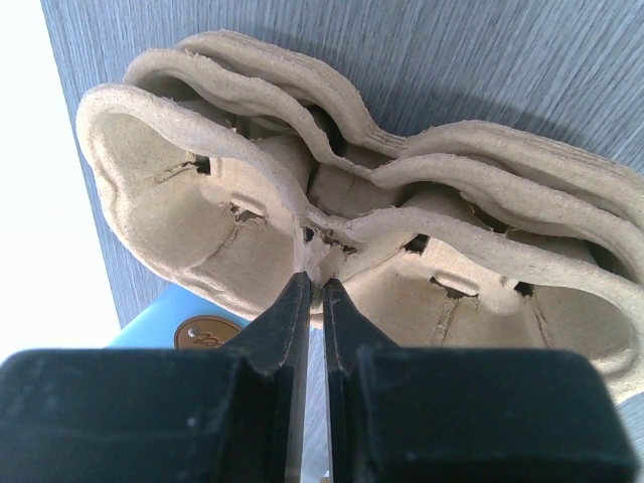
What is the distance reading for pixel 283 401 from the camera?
2.79 inches

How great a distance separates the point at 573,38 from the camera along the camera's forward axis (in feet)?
0.476

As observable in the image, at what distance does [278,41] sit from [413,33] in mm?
67

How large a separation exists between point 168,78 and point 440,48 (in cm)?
11.0

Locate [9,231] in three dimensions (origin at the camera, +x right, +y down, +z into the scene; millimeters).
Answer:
(-275, -8, 342)

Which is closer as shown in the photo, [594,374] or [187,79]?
[594,374]

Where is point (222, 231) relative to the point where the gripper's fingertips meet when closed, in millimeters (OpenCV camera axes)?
(-47, -22, 46)

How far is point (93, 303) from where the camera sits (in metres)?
0.485

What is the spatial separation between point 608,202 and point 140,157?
0.167 meters

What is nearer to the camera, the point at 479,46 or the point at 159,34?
the point at 479,46

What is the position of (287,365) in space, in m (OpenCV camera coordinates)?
(-0.007, 0.023, 0.073)

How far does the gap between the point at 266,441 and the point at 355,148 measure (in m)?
0.112

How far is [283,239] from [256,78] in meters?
0.081

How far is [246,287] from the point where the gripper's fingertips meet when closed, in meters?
0.048

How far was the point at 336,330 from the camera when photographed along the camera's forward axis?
0.093 meters

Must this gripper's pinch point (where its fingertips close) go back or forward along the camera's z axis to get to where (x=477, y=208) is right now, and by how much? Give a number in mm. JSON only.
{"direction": "back", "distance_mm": 27}

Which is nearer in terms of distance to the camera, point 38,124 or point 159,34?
point 159,34

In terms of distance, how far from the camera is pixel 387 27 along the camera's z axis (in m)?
0.169

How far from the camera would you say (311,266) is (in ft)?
0.456

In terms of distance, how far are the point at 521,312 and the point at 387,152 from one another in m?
0.085

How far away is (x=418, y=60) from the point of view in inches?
6.77

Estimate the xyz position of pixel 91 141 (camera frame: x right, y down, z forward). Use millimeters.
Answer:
(-85, -37, 144)

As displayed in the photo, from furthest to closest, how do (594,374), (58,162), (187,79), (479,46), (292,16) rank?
(58,162), (292,16), (479,46), (187,79), (594,374)

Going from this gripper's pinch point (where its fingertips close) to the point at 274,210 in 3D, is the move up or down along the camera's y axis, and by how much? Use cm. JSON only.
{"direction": "up", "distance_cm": 3.2}

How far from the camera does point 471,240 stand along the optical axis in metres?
0.110

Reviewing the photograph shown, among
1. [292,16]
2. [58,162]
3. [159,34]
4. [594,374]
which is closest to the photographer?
[594,374]

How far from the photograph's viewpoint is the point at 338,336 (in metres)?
0.090
